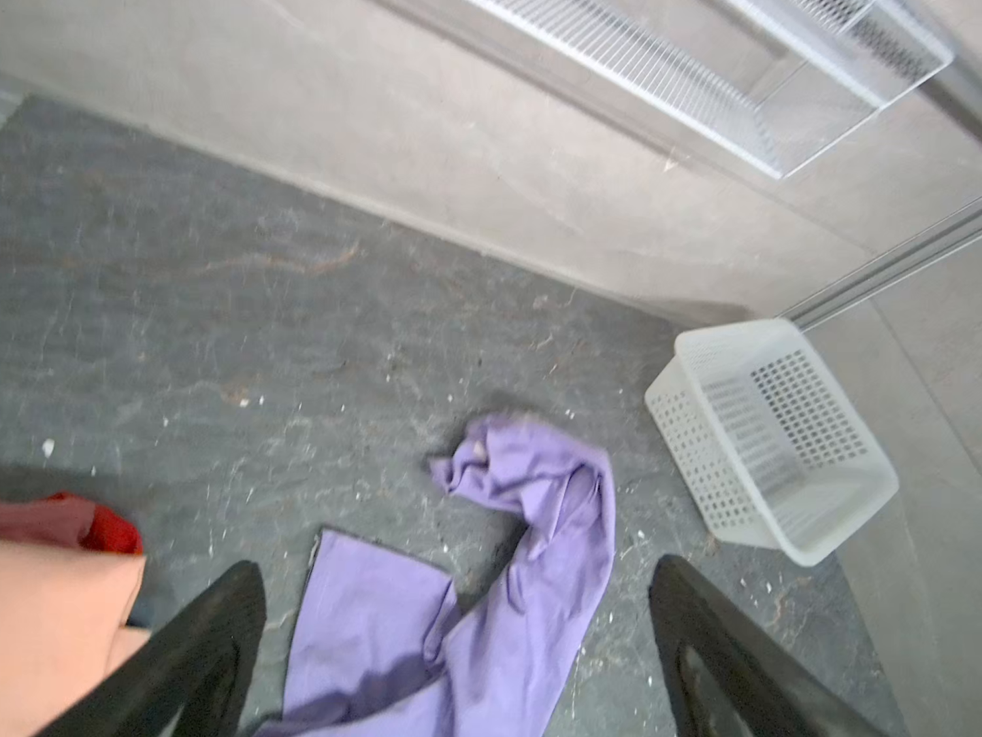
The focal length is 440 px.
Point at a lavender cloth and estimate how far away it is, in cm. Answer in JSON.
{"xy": [406, 674], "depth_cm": 34.5}
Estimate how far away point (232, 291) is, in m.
0.434
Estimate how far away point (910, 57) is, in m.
0.347
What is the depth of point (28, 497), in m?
0.300
